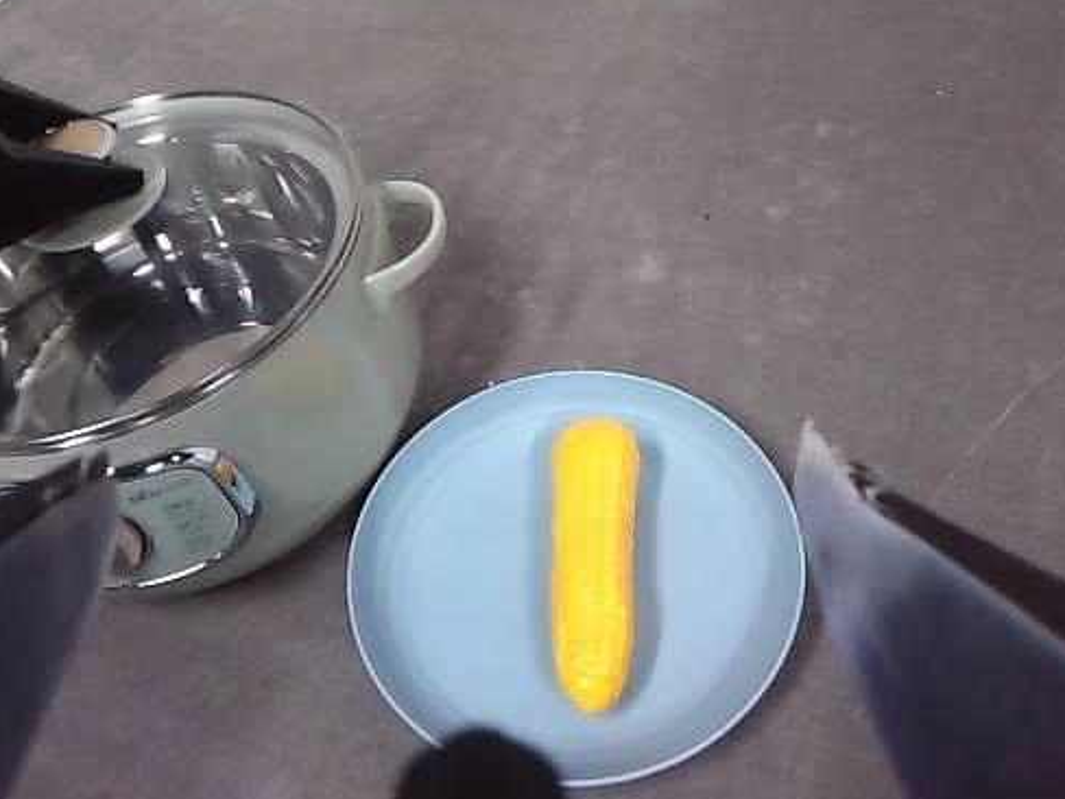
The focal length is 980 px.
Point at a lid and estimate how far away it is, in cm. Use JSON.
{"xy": [208, 267], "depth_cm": 57.6}
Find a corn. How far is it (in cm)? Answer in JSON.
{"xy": [594, 564], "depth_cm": 41.0}
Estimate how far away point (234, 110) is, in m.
0.528
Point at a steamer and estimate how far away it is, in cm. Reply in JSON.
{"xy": [339, 380], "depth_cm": 43.6}
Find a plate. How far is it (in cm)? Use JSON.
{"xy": [448, 597], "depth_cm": 44.8}
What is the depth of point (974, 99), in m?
0.630
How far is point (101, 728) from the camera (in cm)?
43.5
